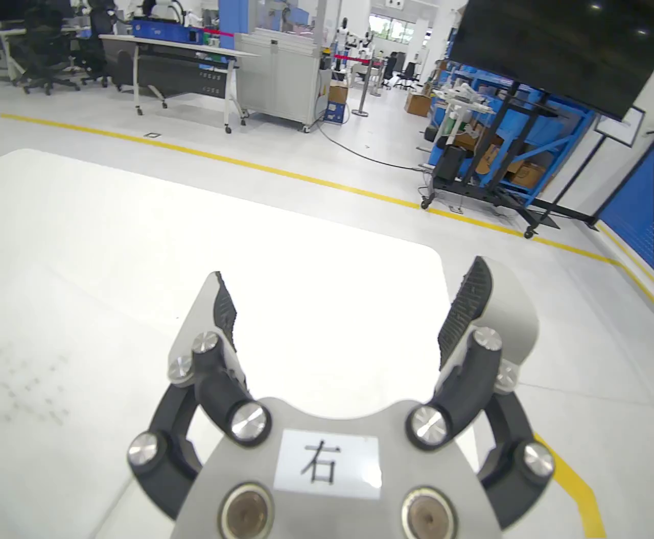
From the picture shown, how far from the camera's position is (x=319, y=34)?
2500 mm

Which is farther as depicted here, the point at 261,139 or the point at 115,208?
the point at 261,139

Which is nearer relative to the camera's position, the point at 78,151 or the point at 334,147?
the point at 78,151

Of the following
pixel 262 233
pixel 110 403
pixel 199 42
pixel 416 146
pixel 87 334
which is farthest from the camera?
pixel 416 146

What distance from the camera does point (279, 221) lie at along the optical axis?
0.47 metres

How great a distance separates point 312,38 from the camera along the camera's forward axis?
2.55 meters

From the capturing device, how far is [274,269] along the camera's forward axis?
0.39 meters

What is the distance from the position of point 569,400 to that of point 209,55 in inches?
154.22

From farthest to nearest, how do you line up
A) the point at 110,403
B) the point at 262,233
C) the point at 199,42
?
the point at 199,42 → the point at 262,233 → the point at 110,403

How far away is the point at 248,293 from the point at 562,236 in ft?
9.98

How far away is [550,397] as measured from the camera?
1042 millimetres

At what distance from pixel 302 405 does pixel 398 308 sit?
0.20 metres

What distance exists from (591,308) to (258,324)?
2.31 m

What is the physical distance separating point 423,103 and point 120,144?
20.370 ft

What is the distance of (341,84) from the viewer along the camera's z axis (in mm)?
3543

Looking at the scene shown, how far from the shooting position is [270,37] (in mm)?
2534

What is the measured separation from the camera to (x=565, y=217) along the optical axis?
2.58 m

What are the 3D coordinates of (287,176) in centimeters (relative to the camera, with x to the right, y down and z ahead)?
(-36.6, -69.8, 216.7)

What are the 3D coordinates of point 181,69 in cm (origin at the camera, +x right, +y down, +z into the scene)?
(-157.9, -196.5, 244.3)

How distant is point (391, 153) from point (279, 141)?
55.93 inches

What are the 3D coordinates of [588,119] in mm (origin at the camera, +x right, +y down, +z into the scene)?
(2323, -1201, 1977)

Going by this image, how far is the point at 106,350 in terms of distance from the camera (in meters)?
0.26

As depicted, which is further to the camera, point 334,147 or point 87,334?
point 334,147
